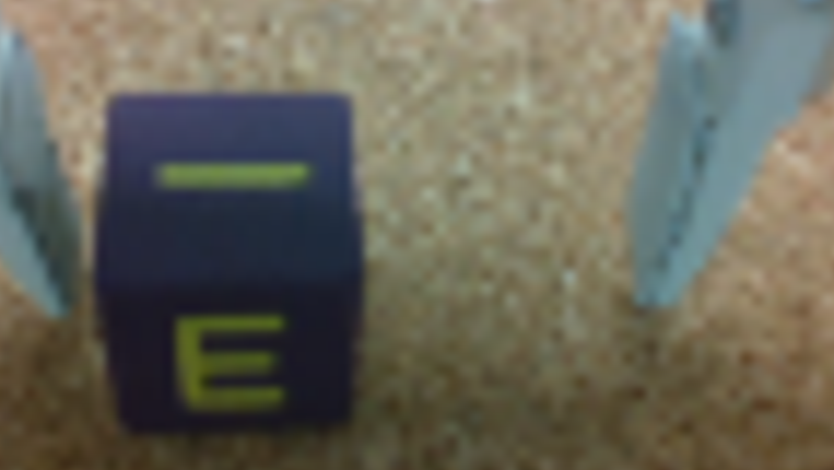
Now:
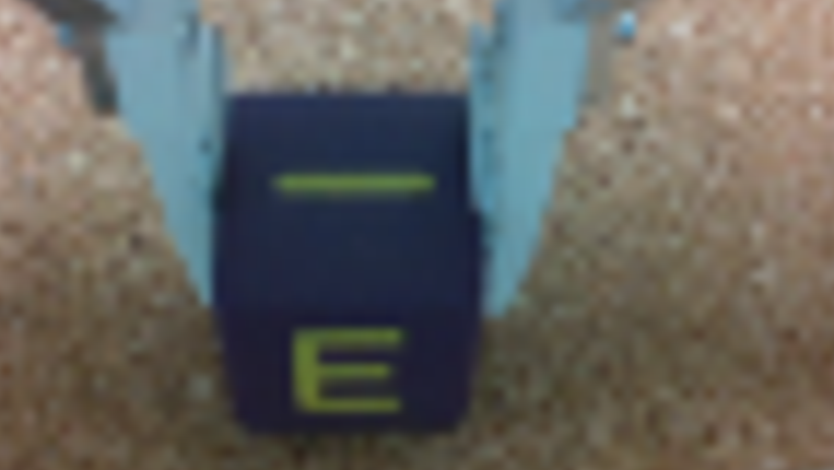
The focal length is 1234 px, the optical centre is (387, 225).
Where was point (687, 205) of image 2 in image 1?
[503, 255]
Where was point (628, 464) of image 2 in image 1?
out of view
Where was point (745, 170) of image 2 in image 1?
[567, 227]
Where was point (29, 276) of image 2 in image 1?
out of view
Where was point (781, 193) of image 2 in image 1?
[598, 251]
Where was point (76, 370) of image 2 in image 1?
out of view
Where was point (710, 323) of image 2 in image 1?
[508, 367]
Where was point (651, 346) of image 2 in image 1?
[445, 386]
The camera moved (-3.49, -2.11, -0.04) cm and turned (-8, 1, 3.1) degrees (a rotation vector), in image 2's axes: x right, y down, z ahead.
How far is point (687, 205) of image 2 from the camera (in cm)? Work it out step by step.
In image 1: (503, 255)
Lens distortion: small
Without the rotation = (503, 255) rotated by (8, -1, -3.1) degrees = (479, 76)
Parallax in x = 479 − 687 = -208 px
Pixels from centre = 479 − 387 = 92 px
Depth = (focal length × move right − pixels from centre × move ahead) ÷ parallax = (1234 × (-3.49) − 92 × (-0.04)) ÷ (-208) = (-4306.66 − (-3.68)) ÷ (-208) = -4302.98 ÷ (-208) = 20.7 cm
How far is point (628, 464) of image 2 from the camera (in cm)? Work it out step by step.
In image 1: out of view, so can't triangulate
Estimated depth ≈ 18.2 cm
